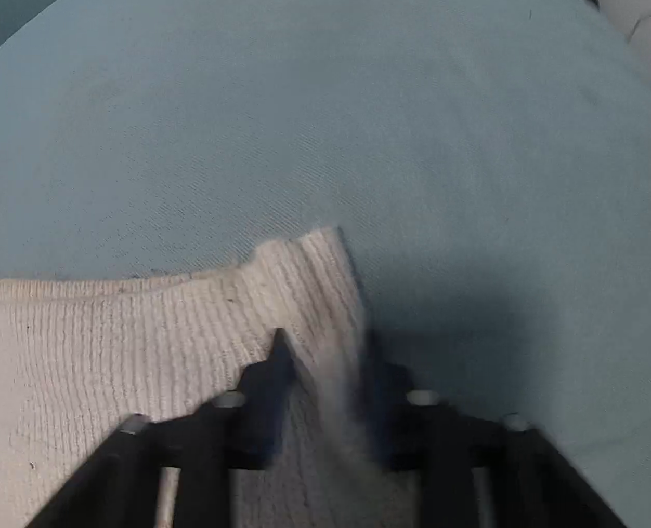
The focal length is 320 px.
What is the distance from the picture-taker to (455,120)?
13.4cm

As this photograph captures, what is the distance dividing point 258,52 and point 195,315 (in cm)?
14.8

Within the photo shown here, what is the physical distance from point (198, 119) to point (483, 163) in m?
0.140

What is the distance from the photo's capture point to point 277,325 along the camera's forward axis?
10.4 centimetres

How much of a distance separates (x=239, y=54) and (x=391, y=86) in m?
0.091

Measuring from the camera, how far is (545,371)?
4.22 inches

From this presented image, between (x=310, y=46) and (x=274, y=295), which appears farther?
(x=310, y=46)

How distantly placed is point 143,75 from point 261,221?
14.5 centimetres

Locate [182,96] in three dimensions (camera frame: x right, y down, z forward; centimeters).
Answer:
(-8.0, -9.3, 15.0)

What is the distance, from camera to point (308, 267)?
0.109 metres

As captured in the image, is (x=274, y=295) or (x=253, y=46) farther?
(x=253, y=46)

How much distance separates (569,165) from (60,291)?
10.38 inches

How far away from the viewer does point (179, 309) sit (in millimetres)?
113

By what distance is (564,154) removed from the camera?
0.414 ft

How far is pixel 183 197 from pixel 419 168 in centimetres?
10.5

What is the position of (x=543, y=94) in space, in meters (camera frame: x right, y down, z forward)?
(0.127, -0.098, 0.136)

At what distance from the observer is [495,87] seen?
0.453ft

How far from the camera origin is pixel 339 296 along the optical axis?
107mm

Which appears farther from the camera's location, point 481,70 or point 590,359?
point 481,70

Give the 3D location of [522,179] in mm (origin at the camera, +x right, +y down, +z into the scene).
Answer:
(90, -38, 124)

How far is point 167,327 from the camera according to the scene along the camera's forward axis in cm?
11.0
